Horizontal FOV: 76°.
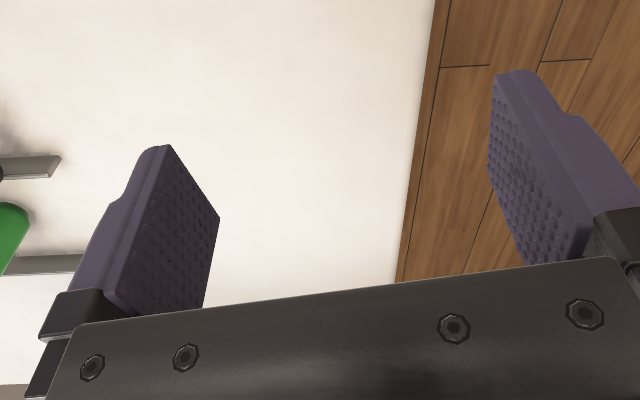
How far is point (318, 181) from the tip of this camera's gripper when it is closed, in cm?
33.7

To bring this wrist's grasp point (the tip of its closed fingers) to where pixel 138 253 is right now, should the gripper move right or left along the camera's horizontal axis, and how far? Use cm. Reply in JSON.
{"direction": "left", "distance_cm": 4.9}

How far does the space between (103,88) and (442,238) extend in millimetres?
1582

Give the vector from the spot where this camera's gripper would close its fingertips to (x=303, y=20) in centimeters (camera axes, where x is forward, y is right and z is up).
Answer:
(19.9, -1.8, 13.2)

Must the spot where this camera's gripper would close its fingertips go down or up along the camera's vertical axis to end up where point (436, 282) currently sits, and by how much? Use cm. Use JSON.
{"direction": "down", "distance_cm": 2.7}

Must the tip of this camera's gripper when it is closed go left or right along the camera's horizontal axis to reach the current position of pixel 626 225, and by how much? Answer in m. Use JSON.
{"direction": "right", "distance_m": 0.048}

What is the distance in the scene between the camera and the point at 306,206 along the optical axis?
0.500m

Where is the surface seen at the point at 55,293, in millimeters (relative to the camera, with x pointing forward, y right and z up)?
(653, -424, -150)

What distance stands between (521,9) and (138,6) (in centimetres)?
102.4

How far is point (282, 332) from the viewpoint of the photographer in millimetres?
66

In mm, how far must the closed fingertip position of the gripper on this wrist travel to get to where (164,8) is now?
268

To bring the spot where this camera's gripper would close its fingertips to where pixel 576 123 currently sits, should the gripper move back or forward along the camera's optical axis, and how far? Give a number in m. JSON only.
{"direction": "back", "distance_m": 0.041}

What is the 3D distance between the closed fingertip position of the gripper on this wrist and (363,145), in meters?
0.303

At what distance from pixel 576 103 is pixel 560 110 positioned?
139.1 cm

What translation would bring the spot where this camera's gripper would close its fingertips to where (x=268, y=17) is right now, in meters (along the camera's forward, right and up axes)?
(0.197, -0.046, 0.133)

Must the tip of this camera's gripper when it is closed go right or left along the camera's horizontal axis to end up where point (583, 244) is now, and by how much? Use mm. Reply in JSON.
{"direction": "right", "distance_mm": 46}

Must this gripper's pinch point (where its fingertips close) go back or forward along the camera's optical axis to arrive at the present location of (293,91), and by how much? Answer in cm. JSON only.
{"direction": "forward", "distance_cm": 24.8}

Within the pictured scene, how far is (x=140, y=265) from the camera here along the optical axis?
0.101m

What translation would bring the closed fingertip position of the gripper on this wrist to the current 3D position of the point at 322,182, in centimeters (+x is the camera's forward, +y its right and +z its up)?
(33.8, -0.2, 0.7)

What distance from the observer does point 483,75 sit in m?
1.173
